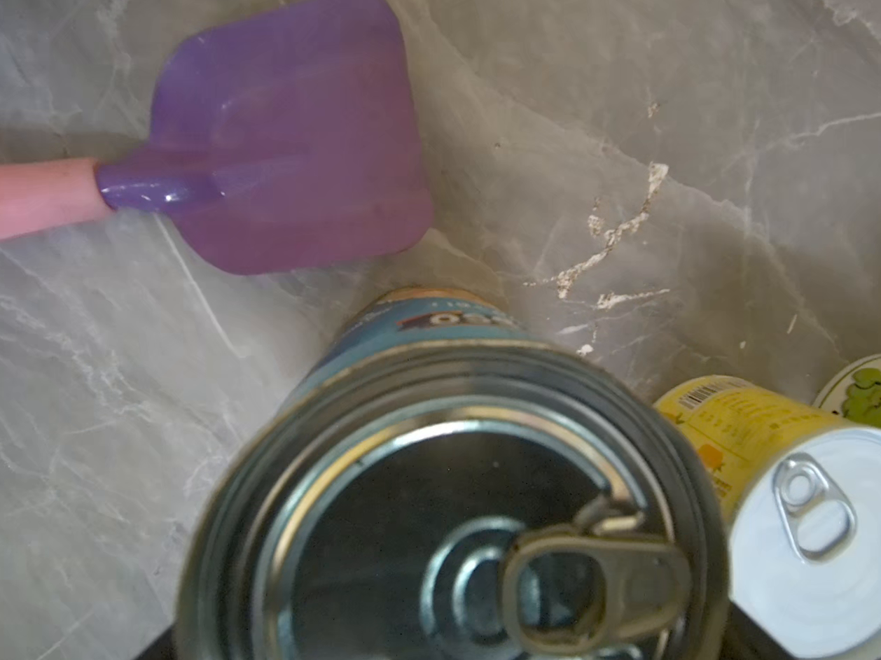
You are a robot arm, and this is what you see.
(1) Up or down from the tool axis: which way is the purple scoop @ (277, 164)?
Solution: Up.
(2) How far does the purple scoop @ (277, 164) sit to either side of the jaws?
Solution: 57mm left.
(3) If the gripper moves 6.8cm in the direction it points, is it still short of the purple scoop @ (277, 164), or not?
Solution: Yes.
